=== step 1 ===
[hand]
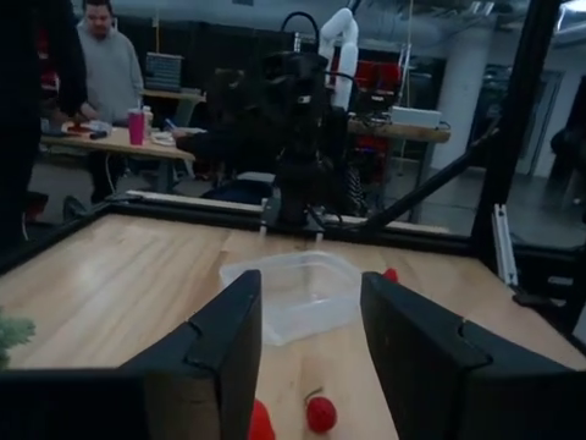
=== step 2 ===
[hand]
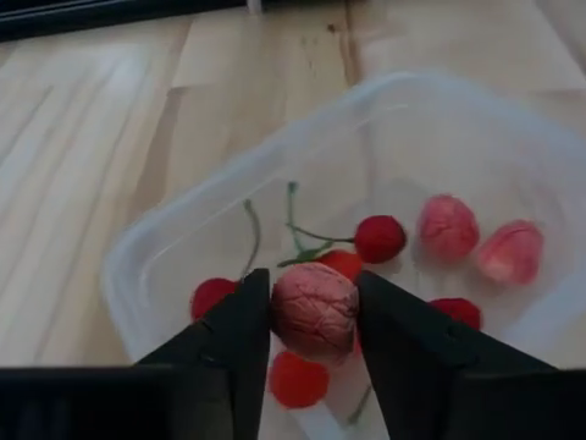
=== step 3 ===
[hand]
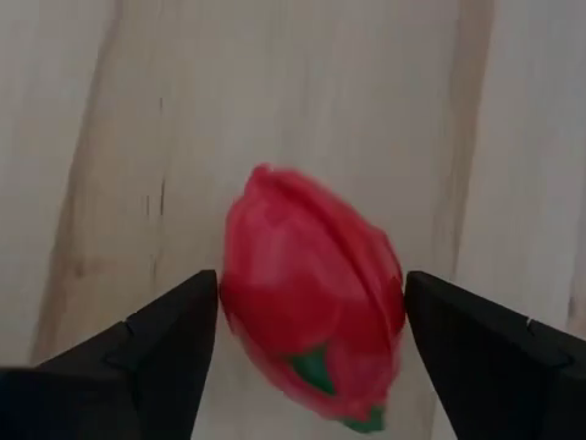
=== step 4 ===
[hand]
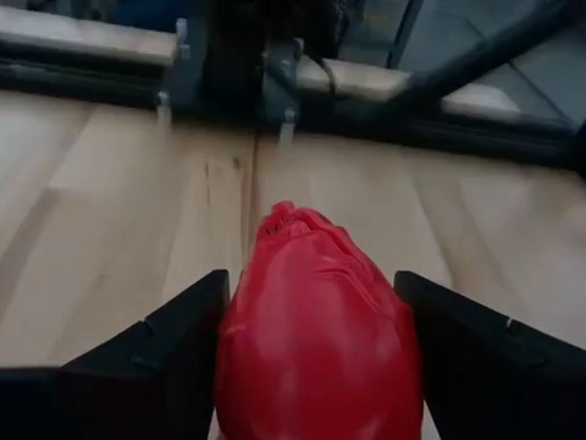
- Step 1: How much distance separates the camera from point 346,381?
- Point 346,381 is at a depth of 0.38 metres.
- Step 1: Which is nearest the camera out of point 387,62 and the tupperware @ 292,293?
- Of point 387,62 and the tupperware @ 292,293, the lower depth value goes to the tupperware @ 292,293.
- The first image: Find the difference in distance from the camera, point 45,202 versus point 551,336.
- The range offset of point 45,202 beyond point 551,336 is 2.14 metres.
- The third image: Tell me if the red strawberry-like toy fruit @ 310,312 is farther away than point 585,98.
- nope
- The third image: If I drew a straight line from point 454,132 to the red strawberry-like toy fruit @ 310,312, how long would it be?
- Going straight from point 454,132 to the red strawberry-like toy fruit @ 310,312 covers 0.10 metres.
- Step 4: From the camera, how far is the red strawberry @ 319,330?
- The red strawberry @ 319,330 sits 0.08 metres from the camera.
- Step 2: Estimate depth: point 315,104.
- The depth of point 315,104 is 0.27 metres.
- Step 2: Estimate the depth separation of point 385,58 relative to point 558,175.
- Compared with point 558,175, point 385,58 is farther from the lens by 0.08 metres.
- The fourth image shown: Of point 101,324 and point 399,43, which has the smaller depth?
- When point 101,324 and point 399,43 are compared by distance to the camera, the closer is point 101,324.
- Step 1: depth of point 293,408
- The camera's distance to point 293,408 comes out to 0.34 metres.
